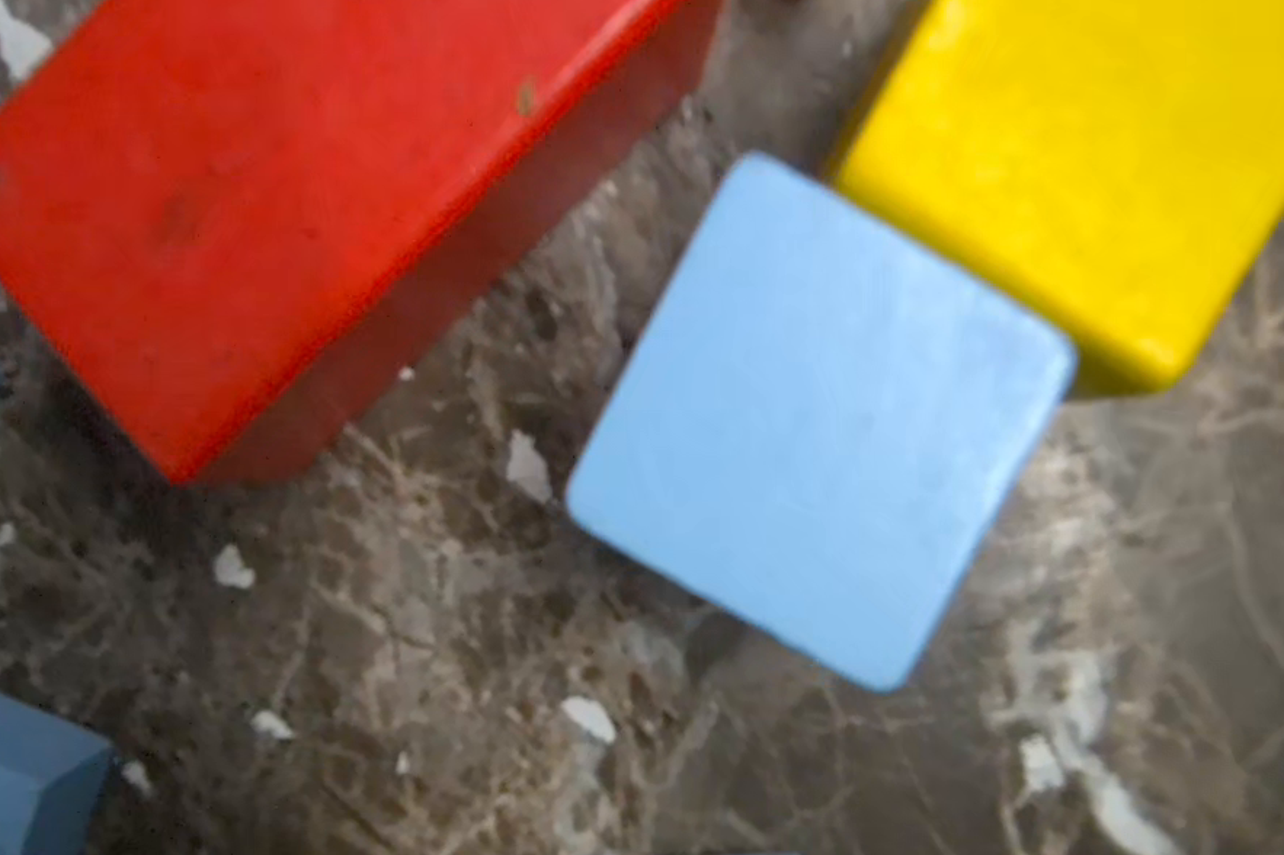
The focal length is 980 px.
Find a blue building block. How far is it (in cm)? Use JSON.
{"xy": [835, 404], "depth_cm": 7.4}
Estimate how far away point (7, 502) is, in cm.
10.7
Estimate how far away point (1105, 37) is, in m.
0.07
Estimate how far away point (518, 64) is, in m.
0.07
